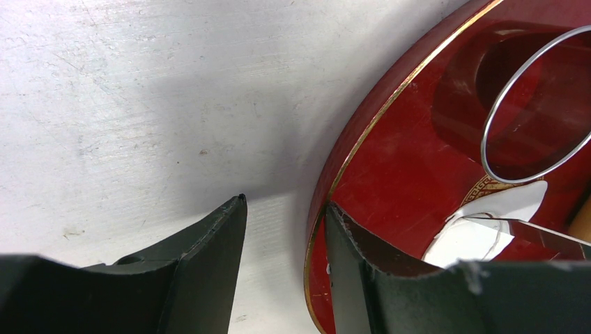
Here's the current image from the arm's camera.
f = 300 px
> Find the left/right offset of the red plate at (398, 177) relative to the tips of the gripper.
right 6.5 centimeters
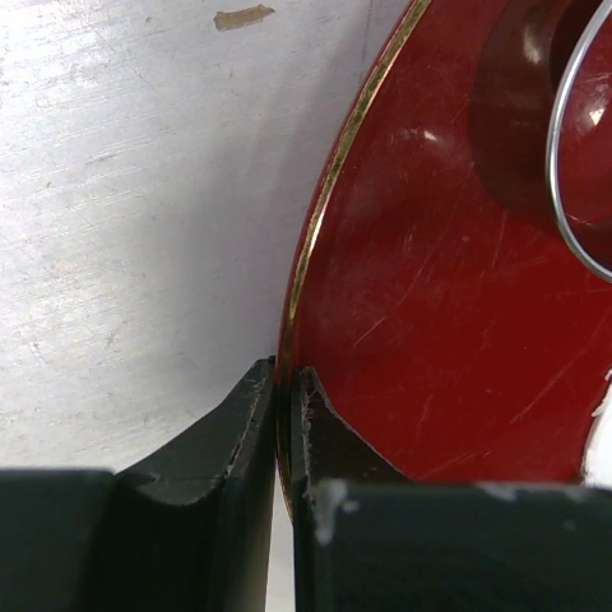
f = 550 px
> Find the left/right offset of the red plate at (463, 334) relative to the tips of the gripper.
right 4.9 centimeters
